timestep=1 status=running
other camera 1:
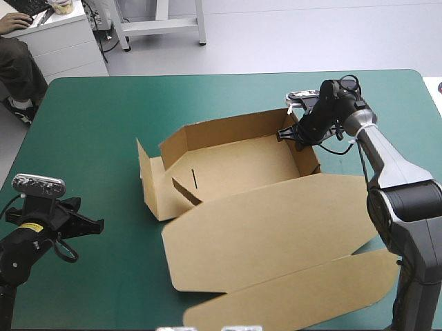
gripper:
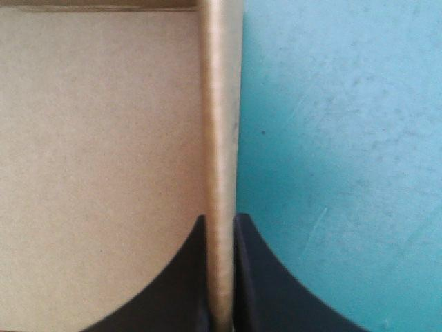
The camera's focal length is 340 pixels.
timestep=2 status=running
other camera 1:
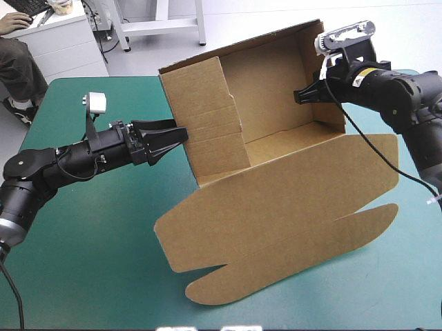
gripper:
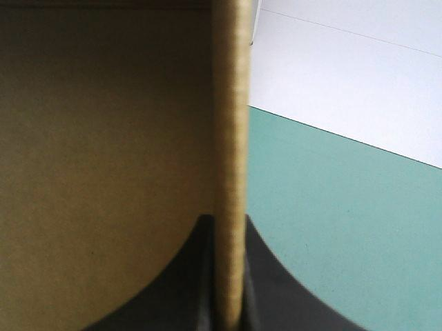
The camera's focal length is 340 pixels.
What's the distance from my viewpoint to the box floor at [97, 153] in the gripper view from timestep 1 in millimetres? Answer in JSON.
{"value_mm": 169}
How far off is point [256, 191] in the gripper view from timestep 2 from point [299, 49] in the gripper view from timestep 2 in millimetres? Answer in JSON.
{"value_mm": 267}
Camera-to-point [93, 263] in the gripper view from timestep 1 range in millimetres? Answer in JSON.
{"value_mm": 180}
